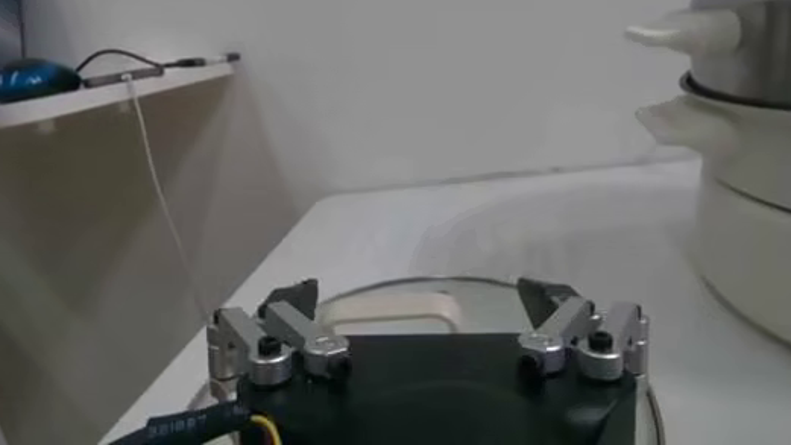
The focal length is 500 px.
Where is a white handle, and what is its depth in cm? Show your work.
Position in the image: (694, 32)
Endpoints: (626, 33), (740, 33)
Size in pixels = 740 − 626 = 114 px
Actual size ≈ 6.7 cm
Depth = focal length × actual size ÷ size in pixels = 500 × 6.7 ÷ 114 = 29.4 cm
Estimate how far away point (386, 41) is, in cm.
66.5
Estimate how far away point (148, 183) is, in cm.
80.5
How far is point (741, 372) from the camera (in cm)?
27.9
